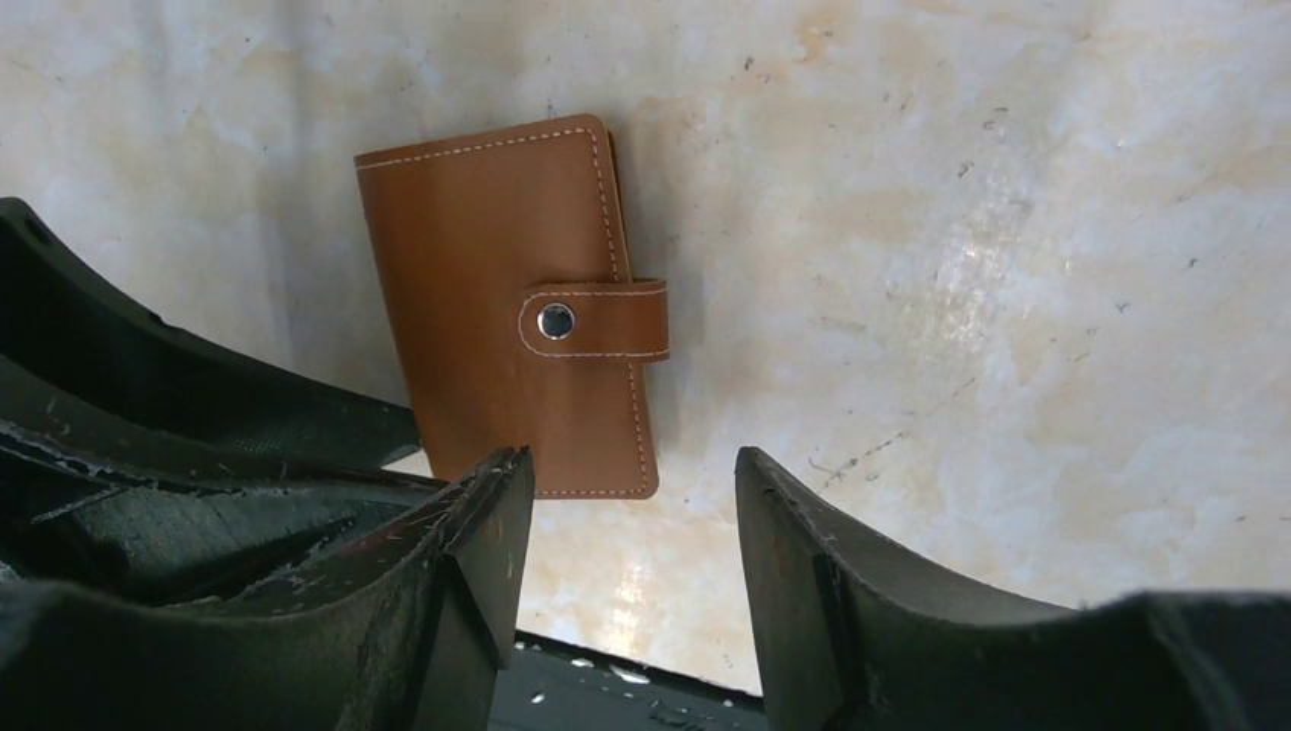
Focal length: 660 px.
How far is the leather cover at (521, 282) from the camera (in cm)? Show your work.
Physical size ≈ 10.2 cm
Opposite edges: (490, 131), (567, 496)
Size in the image = √((567 − 490)² + (496 − 131)²) = 373 px
Distance = focal length × physical size ÷ size in the image = 660 × 10.2 ÷ 373 = 18.0 cm
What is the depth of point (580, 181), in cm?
16.5
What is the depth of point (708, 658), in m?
0.231
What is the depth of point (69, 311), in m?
0.146
